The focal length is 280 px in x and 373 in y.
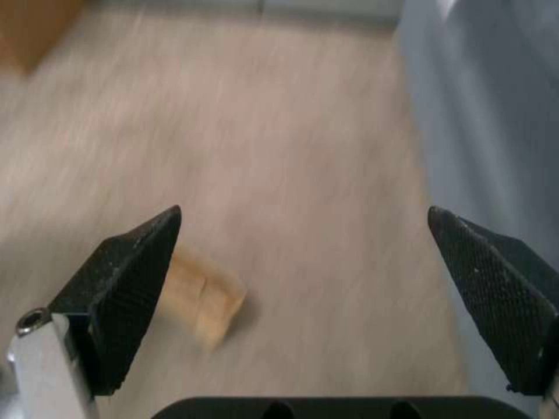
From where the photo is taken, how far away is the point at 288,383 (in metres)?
0.376

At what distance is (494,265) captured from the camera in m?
0.085

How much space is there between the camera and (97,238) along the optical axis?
1.520 ft

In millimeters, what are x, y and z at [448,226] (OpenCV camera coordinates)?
(64, 5, 107)

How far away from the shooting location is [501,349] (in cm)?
8.2

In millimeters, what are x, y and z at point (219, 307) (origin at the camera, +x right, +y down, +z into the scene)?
(-89, 108, 413)

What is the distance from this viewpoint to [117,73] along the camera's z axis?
0.630 meters

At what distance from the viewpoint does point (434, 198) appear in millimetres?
507

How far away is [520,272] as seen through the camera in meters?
0.078

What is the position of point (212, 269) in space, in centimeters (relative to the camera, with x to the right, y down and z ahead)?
(-10.6, 7.0, 44.2)

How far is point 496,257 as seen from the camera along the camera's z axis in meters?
0.084

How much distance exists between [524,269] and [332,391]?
339mm

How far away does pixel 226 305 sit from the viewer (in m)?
0.414
